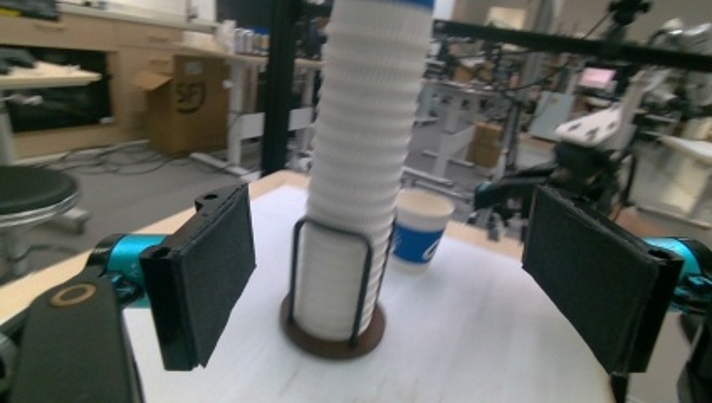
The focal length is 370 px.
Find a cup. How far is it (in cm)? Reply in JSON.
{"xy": [424, 209], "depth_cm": 45.8}
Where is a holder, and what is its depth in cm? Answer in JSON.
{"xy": [350, 348], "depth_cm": 32.9}
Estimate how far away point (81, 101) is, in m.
2.19
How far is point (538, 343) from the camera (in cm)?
39.4
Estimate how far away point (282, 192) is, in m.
0.66
